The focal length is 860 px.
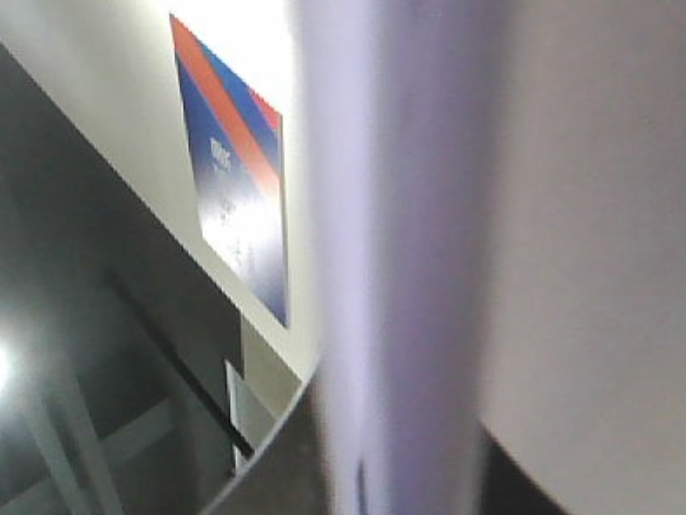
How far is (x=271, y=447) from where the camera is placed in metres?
0.09

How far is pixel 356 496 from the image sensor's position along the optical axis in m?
0.09

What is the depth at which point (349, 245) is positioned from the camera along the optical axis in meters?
0.08

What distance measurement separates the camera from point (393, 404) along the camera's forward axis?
0.10 m

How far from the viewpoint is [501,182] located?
23.67 inches

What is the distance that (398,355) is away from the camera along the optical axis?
110mm

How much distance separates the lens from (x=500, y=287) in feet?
2.19

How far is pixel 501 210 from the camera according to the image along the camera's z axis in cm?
60.7

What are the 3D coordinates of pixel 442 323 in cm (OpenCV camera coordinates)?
(1.5, 1.0, 13.0)

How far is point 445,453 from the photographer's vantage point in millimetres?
87
